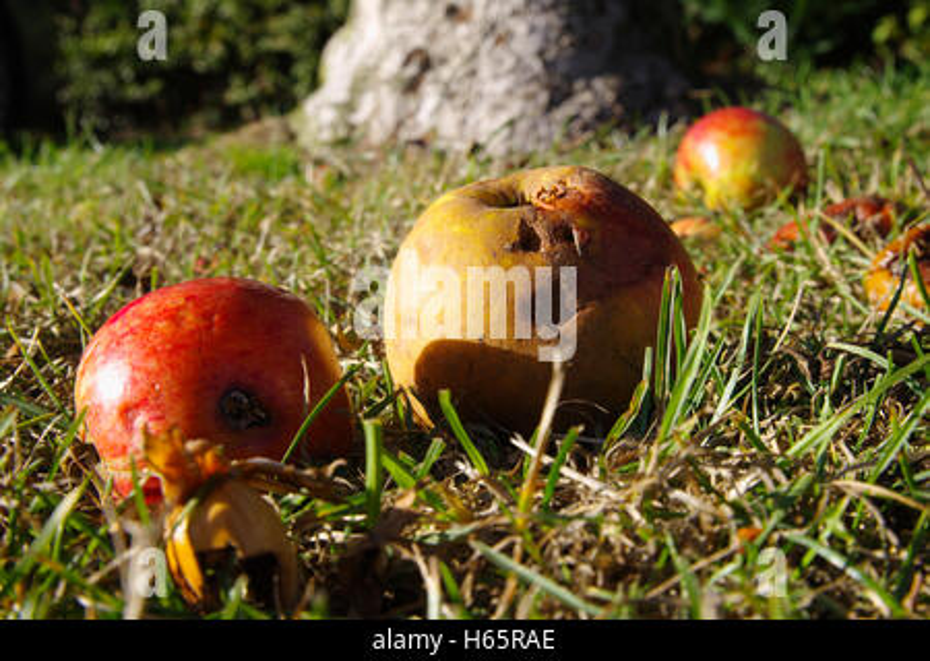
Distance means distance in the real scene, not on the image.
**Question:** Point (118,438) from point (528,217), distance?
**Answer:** 11.1 centimeters

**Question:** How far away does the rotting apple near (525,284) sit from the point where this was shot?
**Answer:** 31.9 centimeters

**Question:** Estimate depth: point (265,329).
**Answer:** 32.4 centimeters

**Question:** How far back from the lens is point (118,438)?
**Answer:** 31.2 centimeters

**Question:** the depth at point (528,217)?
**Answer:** 32.7 centimeters

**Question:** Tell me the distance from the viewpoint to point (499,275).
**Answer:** 31.9 centimeters

